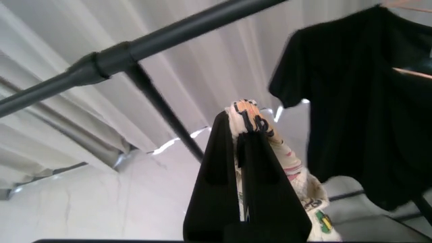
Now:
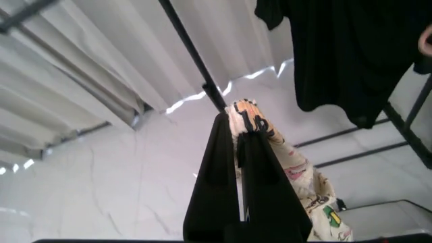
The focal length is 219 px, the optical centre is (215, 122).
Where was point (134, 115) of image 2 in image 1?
[118, 154]
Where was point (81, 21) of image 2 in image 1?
[59, 65]
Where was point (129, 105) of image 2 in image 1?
[113, 146]
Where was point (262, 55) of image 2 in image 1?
[259, 98]
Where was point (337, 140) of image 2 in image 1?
[343, 201]
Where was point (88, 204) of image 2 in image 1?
out of view
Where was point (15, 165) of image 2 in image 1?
out of view
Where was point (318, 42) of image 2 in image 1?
[343, 130]
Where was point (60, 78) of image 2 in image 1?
[32, 122]
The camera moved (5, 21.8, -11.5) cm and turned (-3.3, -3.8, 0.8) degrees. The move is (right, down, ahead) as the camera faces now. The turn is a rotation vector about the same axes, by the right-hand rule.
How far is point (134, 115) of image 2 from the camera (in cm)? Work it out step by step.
In image 1: (118, 154)
Lens distortion: small
Without the rotation = (118, 154) rotated by (3.3, 3.8, -0.8) degrees = (136, 142)
Disparity in y = 142 − 115 = 27 px
Pixels from centre = 142 − 122 = 20 px
Depth = (focal length × move down − pixels from centre × move ahead) / disparity = (219 × 21.8 − 20 × (-11.5)) / 27 = (4774.2 − (-230)) / 27 = 5004.2 / 27 = 185.3 cm
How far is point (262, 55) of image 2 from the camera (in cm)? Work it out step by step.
In image 1: (259, 98)
Lens distortion: small
Without the rotation = (259, 98) rotated by (3.3, 3.8, -0.8) degrees = (274, 84)
Disparity in y = 84 − 55 = 29 px
Pixels from centre = 84 − 122 = -38 px
Depth = (focal length × move down − pixels from centre × move ahead) / disparity = (219 × 21.8 − (-38) × (-11.5)) / 29 = (4774.2 − 437) / 29 = 4337.2 / 29 = 149.6 cm
